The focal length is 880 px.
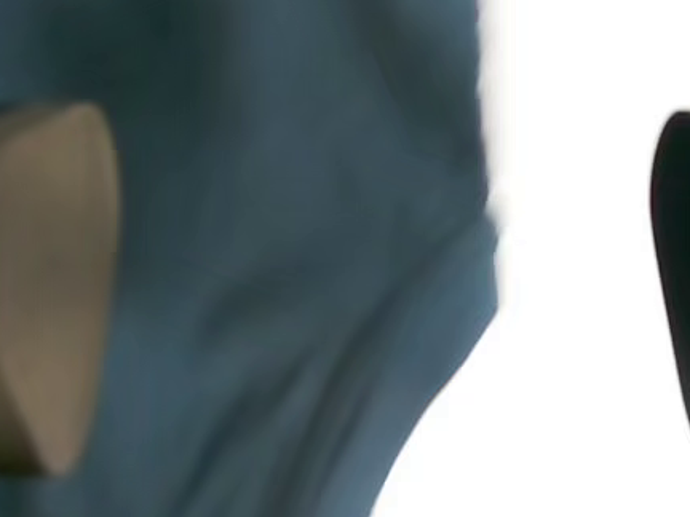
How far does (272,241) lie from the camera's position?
0.230m

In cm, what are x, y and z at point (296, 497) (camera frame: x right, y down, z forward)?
(-1.3, 6.5, 24.4)

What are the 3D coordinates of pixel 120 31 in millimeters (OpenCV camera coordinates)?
(-55, -56, 215)

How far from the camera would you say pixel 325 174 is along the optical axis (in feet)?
0.758

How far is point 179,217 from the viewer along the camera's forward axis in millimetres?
221

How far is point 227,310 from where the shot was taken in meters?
0.229

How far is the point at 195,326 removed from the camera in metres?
0.227

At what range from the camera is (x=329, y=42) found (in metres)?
0.229

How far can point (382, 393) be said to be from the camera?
0.803ft

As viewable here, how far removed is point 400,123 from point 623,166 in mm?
69

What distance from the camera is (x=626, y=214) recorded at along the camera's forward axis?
9.94 inches

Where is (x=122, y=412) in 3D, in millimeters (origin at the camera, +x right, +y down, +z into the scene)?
(-56, 39, 225)

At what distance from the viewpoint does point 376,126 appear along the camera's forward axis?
23.4 cm
